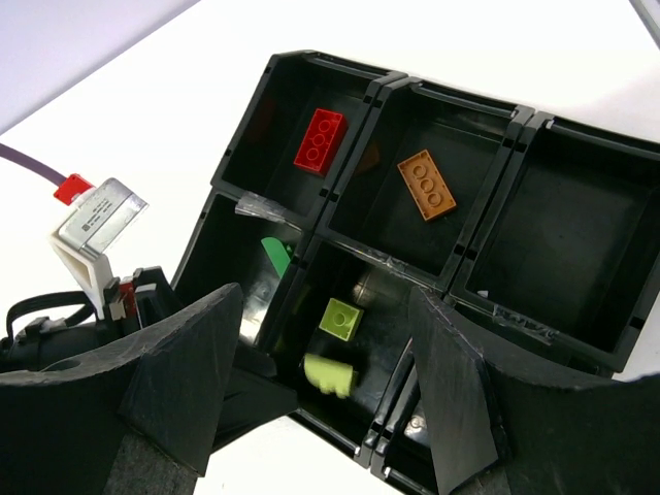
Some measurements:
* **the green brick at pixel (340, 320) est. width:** 1.3 inches
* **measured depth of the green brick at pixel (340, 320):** 15.4 inches
